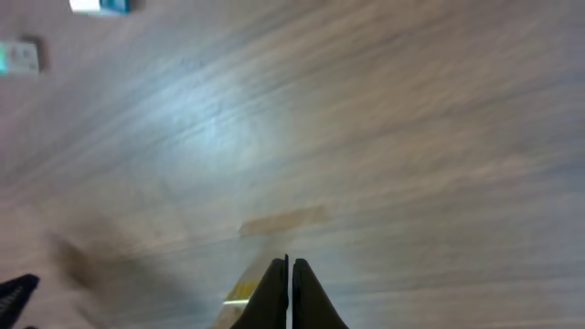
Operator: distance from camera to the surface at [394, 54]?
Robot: 8.0 inches.
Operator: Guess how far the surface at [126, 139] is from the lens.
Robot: 11.6 inches.
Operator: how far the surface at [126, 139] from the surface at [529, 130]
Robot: 13.2 inches.
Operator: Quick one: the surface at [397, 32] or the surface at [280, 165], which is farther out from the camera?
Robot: The surface at [280, 165].
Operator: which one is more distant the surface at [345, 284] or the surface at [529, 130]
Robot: The surface at [345, 284].
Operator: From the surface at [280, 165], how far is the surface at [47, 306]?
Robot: 16.9 inches.
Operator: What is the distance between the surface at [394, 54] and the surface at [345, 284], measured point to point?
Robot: 7.7 inches.
